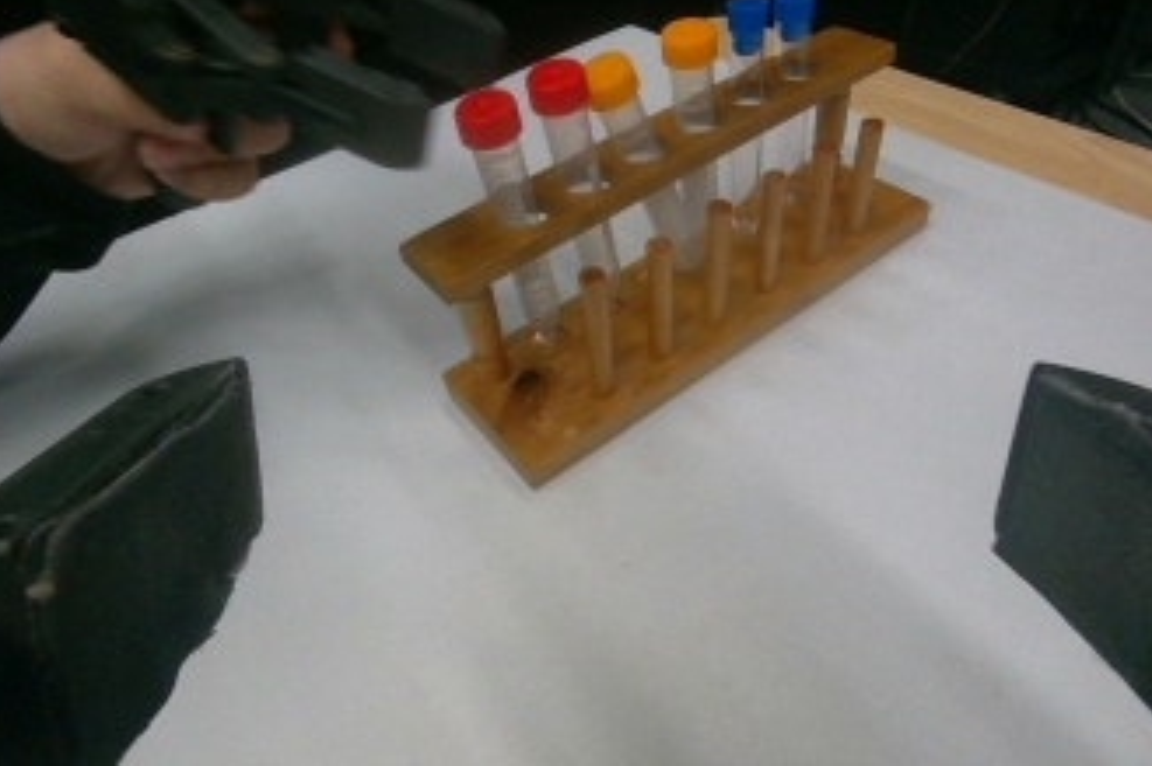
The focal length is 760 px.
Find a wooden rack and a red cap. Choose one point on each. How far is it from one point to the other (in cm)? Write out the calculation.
Wooden rack: pixel (558, 396), depth ≈ 30.8 cm
Red cap: pixel (491, 127), depth ≈ 24.2 cm
Gap in the image plane ≈ 9.3 cm
Depth gap = 30.8 - 24.2 = 6.6 cm
Total distance = sqrt(gap in the image plane^2 + depth gap^2) = sqrt(9.3^2 + 6.6^2) = 11.4 cm
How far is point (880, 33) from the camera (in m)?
1.45
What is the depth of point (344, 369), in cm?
36.1
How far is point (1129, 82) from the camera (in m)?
1.59
